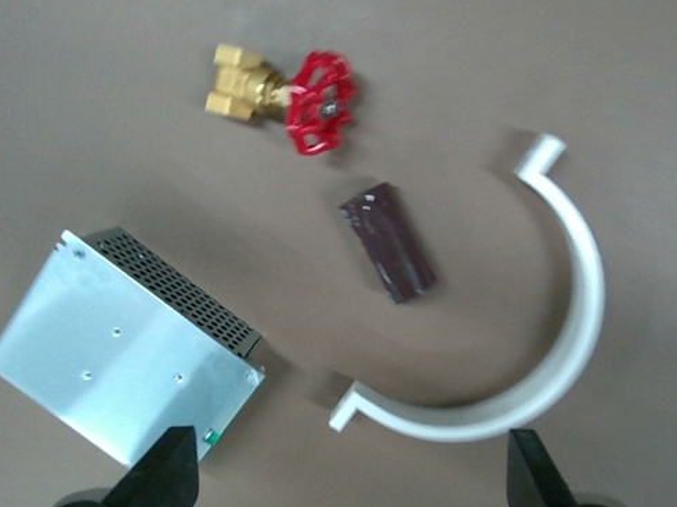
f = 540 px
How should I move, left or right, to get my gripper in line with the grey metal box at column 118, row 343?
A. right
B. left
B
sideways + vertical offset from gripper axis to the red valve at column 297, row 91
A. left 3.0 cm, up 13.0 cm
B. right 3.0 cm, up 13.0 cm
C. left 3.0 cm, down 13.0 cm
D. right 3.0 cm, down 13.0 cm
A
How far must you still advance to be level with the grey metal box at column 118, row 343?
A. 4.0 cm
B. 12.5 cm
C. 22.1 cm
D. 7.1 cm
B
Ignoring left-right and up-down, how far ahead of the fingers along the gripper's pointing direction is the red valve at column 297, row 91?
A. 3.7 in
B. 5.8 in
A
